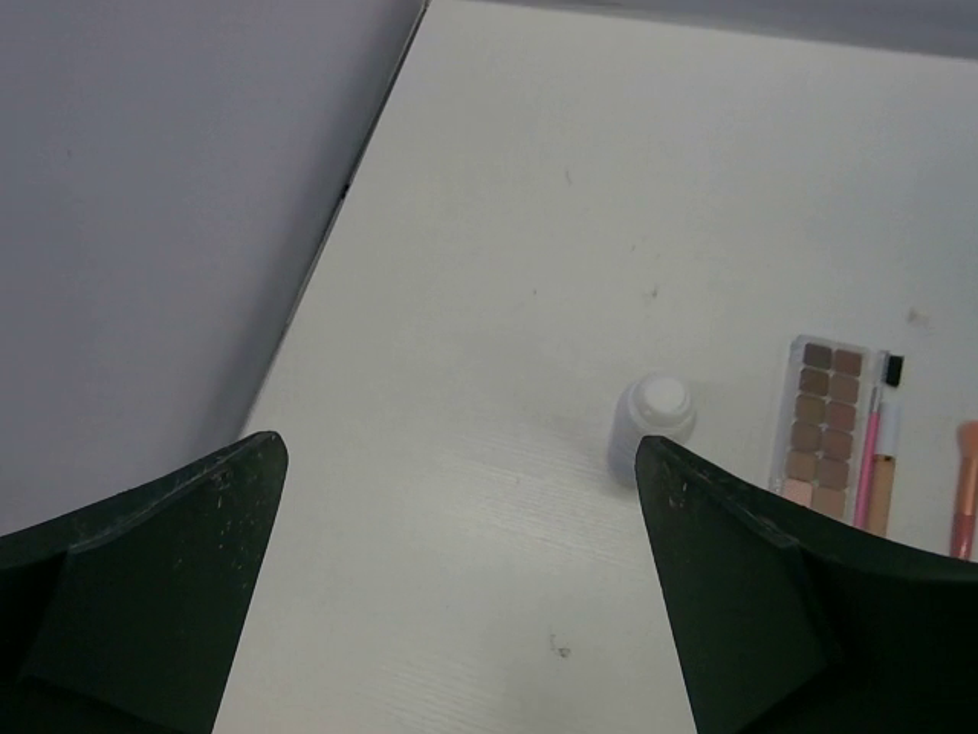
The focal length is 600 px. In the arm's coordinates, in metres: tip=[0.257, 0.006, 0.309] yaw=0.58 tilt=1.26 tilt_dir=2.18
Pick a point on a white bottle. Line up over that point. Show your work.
White bottle: at (653, 404)
Spot straight below the gripper: (519, 553)
Offset right in the picture ≈ 0.073 m
Offset up in the picture ≈ 0.054 m
Picture right, in the arm's axes = (cos(yaw), sin(yaw)) = (cos(0.58), sin(0.58)) = (0.836, 0.548)
Picture up, in the arm's axes = (-sin(yaw), cos(yaw)) = (-0.548, 0.836)
Move = offset right · picture right + offset up · picture up = 0.073 · (0.836, 0.548) + 0.054 · (-0.548, 0.836) = (0.031, 0.085) m
Goal = tip + move = (0.257, 0.006) + (0.031, 0.085) = (0.288, 0.091) m
Length of the move = √(0.031² + 0.085²) = 0.090 m
Already lined up (within 0.02 m)? 0.090 ≥ 0.02, so no
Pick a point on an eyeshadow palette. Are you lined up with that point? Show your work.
Eyeshadow palette: at (830, 383)
Spot straight below the gripper: (519, 553)
Offset right in the picture ≈ 0.230 m
Offset up in the picture ≈ 0.115 m
Picture right, in the arm's axes = (cos(yaw), sin(yaw)) = (cos(0.58), sin(0.58)) = (0.836, 0.548)
Picture up, in the arm's axes = (-sin(yaw), cos(yaw)) = (-0.548, 0.836)
Move = offset right · picture right + offset up · picture up = 0.230 · (0.836, 0.548) + 0.115 · (-0.548, 0.836) = (0.129, 0.222) m
Goal = tip + move = (0.257, 0.006) + (0.129, 0.222) = (0.386, 0.228) m
Length of the move = √(0.129² + 0.222²) = 0.257 m
Lined up (within 0.02 m)? 0.257 ≥ 0.02, so no
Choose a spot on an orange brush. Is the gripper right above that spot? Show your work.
Orange brush: at (963, 534)
Spot straight below the gripper: (519, 553)
Offset right in the picture ≈ 0.293 m
Offset up in the picture ≈ 0.008 m
Picture right, in the arm's axes = (cos(yaw), sin(yaw)) = (cos(0.58), sin(0.58)) = (0.836, 0.548)
Picture up, in the arm's axes = (-sin(yaw), cos(yaw)) = (-0.548, 0.836)
Move = offset right · picture right + offset up · picture up = 0.293 · (0.836, 0.548) + 0.008 · (-0.548, 0.836) = (0.241, 0.167) m
Goal = tip + move = (0.257, 0.006) + (0.241, 0.167) = (0.498, 0.173) m
Length of the move = √(0.241² + 0.167²) = 0.293 m
Lined up (within 0.02 m)? 0.293 ≥ 0.02, so no
